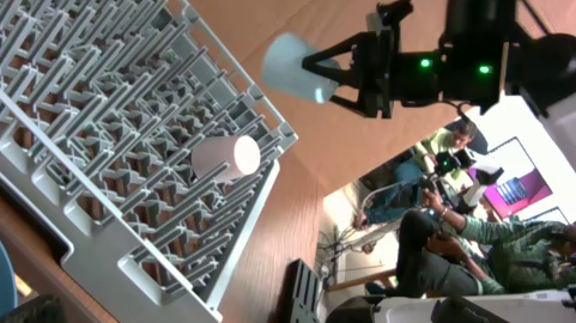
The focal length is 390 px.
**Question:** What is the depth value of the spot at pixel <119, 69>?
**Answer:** 598 mm.

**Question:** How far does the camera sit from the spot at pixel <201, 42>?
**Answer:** 745 mm.

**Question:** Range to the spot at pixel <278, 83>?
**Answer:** 525 mm.

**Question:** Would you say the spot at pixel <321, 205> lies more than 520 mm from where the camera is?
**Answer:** Yes.

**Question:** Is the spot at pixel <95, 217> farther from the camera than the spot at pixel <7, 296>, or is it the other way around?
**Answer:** The spot at pixel <95, 217>.

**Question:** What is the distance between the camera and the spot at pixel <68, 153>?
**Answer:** 423 mm.

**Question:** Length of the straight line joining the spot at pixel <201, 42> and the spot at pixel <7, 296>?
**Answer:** 578 mm.

